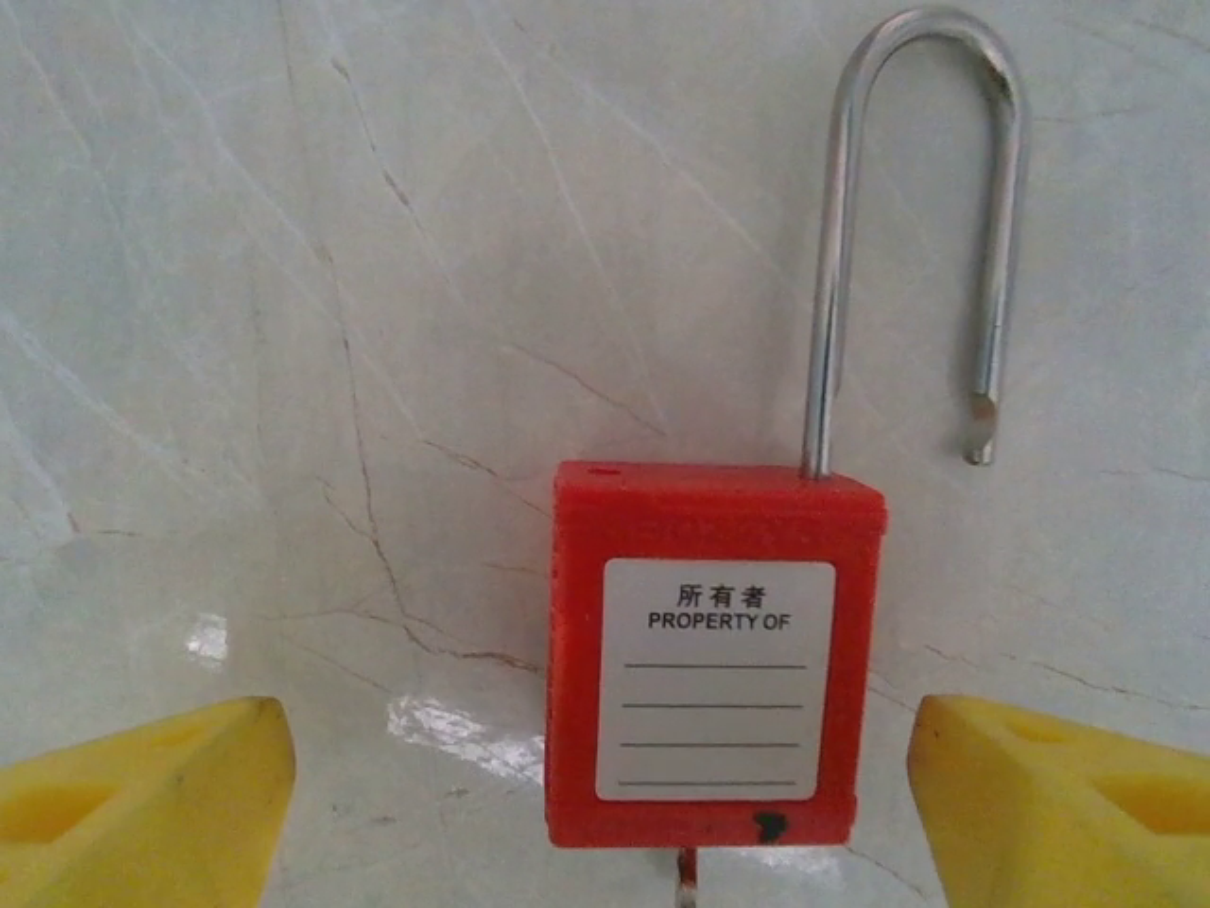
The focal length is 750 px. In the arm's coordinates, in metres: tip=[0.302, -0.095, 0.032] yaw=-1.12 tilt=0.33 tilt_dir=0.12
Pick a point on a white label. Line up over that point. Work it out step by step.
White label: at (715, 647)
Going straight down, the gripper lands at: (600, 737)
Offset right in the image: about 0.013 m
Offset up in the image: about 0.014 m
Image right, in the arm's axes = (cos(yaw), sin(yaw)) = (cos(-1.12), sin(-1.12)) = (0.436, -0.900)
Image up, in the arm's axes = (-sin(yaw), cos(yaw)) = (0.900, 0.436)
Move = offset right * image right + offset up * image up = 0.013 * (0.436, -0.900) + 0.014 * (0.900, 0.436) = (0.018, -0.006) m
Target = tip + move = (0.302, -0.095) + (0.018, -0.006) = (0.320, -0.101) m
Length of the move = sqrt(0.018^2 + (-0.006)^2) = 0.019 m
Lined up already (within 0.02 m)? 0.019 < 0.02, so yes
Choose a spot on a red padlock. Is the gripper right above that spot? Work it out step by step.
Red padlock: at (711, 610)
Going straight down, the gripper lands at: (600, 737)
Offset right in the image: about 0.012 m
Offset up in the image: about 0.018 m
Image right, in the arm's axes = (cos(yaw), sin(yaw)) = (cos(-1.12), sin(-1.12)) = (0.436, -0.900)
Image up, in the arm's axes = (-sin(yaw), cos(yaw)) = (0.900, 0.436)
Move = offset right * image right + offset up * image up = 0.012 * (0.436, -0.900) + 0.018 * (0.900, 0.436) = (0.021, -0.003) m
Target = tip + move = (0.302, -0.095) + (0.021, -0.003) = (0.323, -0.098) m
Length of the move = sqrt(0.021^2 + (-0.003)^2) = 0.021 m
Lined up (within 0.02 m)? 0.021 >= 0.02, so no
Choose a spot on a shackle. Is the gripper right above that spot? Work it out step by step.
Shackle: at (955, 29)
Going straight down, the gripper lands at: (600, 737)
Offset right in the image: about 0.049 m
Offset up in the image: about 0.089 m
Image right, in the arm's axes = (cos(yaw), sin(yaw)) = (cos(-1.12), sin(-1.12)) = (0.436, -0.900)
Image up, in the arm's axes = (-sin(yaw), cos(yaw)) = (0.900, 0.436)
Move = offset right * image right + offset up * image up = 0.049 * (0.436, -0.900) + 0.089 * (0.900, 0.436) = (0.101, -0.005) m
Target = tip + move = (0.302, -0.095) + (0.101, -0.005) = (0.403, -0.100) m
Length of the move = sqrt(0.101^2 + (-0.005)^2) = 0.101 m
Lined up (within 0.02 m)? 0.101 >= 0.02, so no
